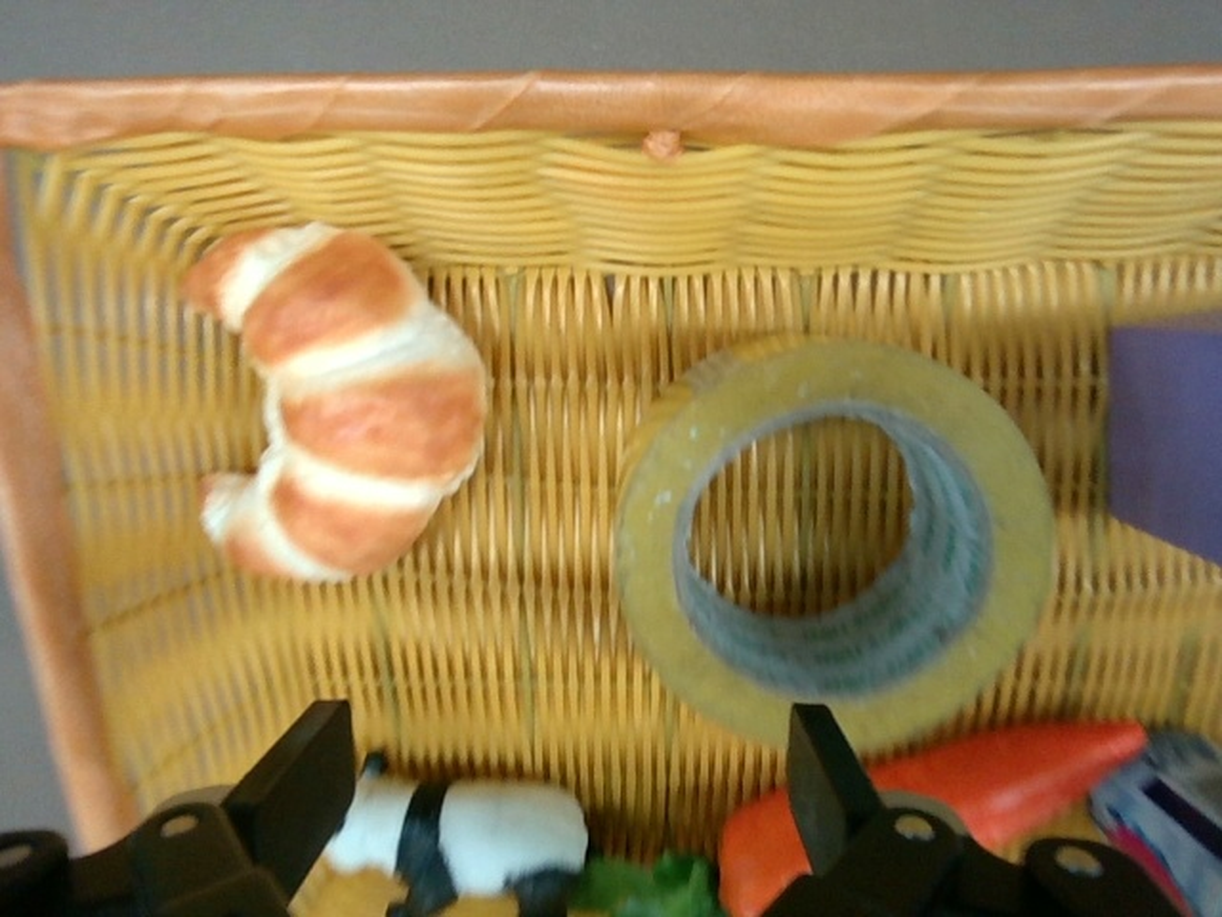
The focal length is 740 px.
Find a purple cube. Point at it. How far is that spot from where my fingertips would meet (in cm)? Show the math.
Where the fingertips would meet: pixel (570, 746), depth: about 16.4 cm
Purple cube: pixel (1165, 438), depth: about 20.2 cm
Forward = object depth - fingertip depth = 20.2 - 16.4 = 3.8 cm
Right of the fingertips: about 16.2 cm
Down from the fingertips: about -7.0 cm
Straight-line distance = sqrt(forward^2 + right^2 + down^2) = sqrt(3.8^2 + 16.2^2 + (-7.0)^2) = 18.1 cm
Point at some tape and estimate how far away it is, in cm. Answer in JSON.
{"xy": [835, 539], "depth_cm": 24.0}
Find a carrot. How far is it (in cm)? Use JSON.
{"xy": [1020, 768], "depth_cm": 23.2}
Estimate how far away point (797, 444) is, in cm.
23.3
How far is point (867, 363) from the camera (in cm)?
17.9
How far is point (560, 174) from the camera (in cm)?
17.8
